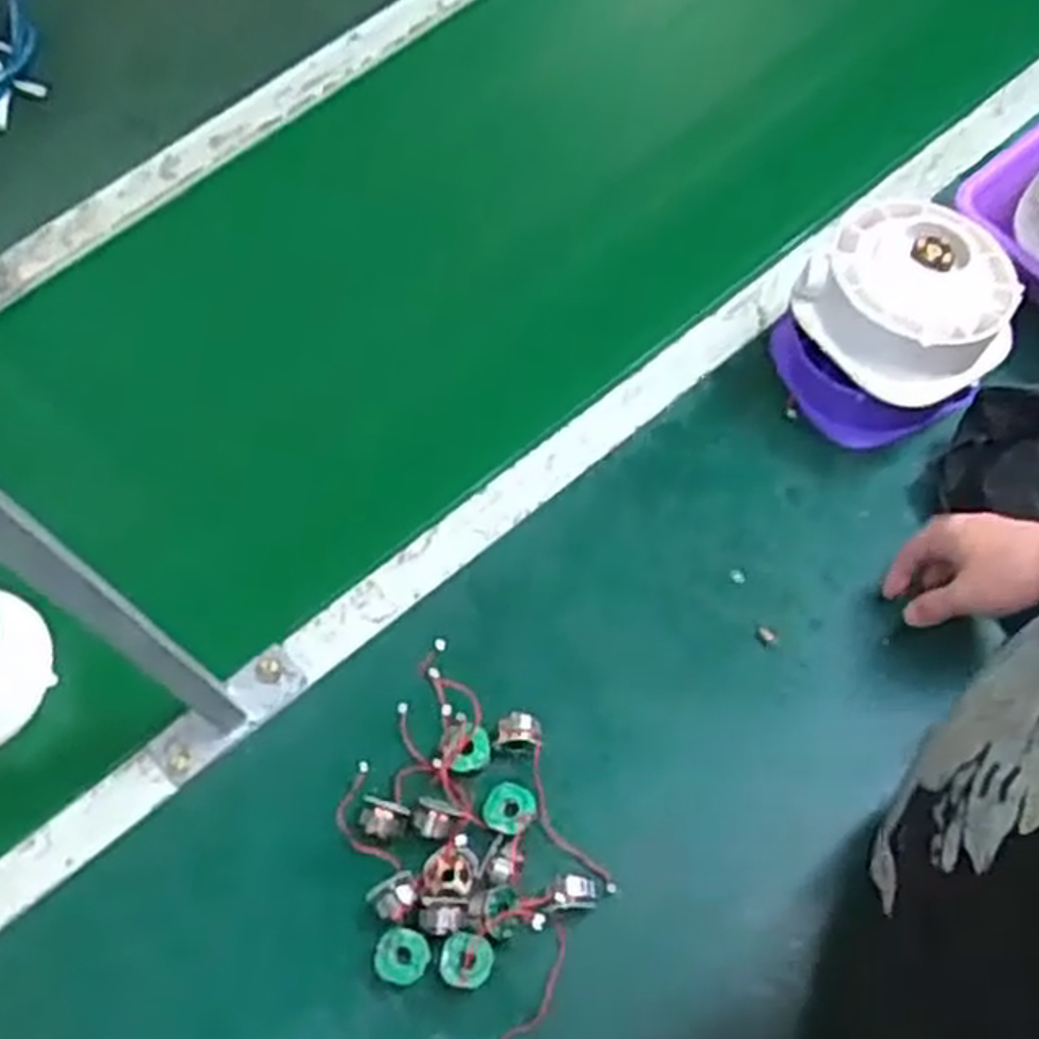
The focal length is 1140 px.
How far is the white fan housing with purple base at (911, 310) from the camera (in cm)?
80.9
